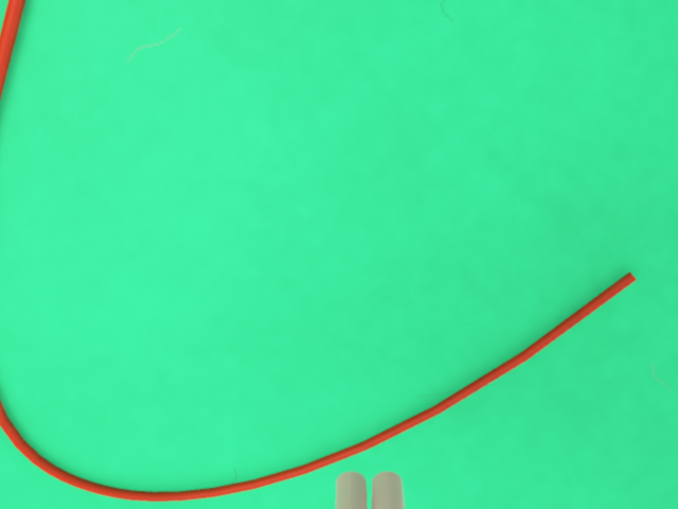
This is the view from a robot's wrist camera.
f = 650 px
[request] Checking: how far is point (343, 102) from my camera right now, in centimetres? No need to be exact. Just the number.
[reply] 20
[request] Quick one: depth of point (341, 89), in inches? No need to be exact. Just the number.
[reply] 8
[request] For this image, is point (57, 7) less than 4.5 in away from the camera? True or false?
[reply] False.
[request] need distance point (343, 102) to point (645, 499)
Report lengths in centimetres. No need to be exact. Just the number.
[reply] 26
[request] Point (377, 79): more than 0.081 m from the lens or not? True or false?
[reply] True.
